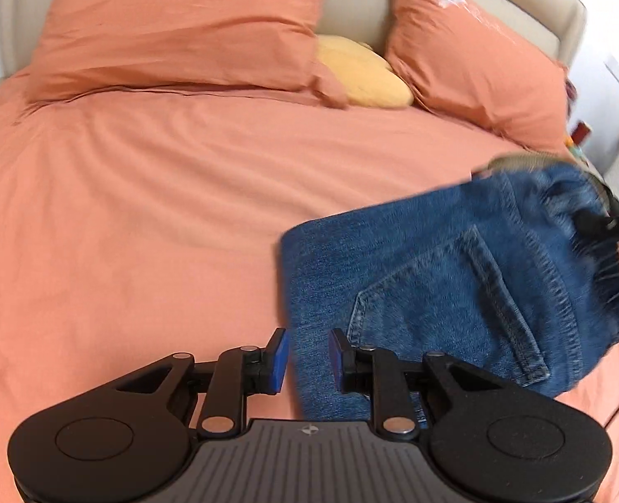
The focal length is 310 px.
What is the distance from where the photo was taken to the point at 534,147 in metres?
0.736

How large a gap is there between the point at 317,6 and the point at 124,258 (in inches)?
24.60

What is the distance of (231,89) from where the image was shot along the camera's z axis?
53.1cm

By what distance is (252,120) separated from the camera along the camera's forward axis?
1.560 ft

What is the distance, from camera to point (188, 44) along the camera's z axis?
1.480 feet

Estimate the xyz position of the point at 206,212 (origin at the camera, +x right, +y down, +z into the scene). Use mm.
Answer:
(-121, -46, 346)

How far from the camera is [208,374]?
0.284 ft

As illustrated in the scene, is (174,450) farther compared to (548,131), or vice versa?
(548,131)

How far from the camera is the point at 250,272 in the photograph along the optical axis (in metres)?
0.309

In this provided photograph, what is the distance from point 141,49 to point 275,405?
630mm

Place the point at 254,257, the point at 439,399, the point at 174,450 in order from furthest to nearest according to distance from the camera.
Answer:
the point at 254,257 → the point at 439,399 → the point at 174,450

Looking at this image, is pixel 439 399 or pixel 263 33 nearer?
pixel 439 399

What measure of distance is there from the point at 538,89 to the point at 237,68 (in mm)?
840

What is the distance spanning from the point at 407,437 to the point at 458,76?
0.809 metres

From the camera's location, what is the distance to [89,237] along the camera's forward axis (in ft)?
0.954

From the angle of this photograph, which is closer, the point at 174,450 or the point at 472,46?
the point at 174,450

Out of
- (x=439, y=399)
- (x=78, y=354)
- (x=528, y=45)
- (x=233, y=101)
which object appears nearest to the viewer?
(x=439, y=399)

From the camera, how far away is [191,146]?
1.350 feet

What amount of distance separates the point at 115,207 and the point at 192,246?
0.126m

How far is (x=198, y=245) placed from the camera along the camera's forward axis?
1.037ft

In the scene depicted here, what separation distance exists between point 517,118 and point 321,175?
2.232ft

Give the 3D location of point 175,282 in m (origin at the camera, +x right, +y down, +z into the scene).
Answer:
(-0.133, 0.030, 0.283)

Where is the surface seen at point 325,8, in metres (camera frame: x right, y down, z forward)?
(0.042, -0.638, 0.615)
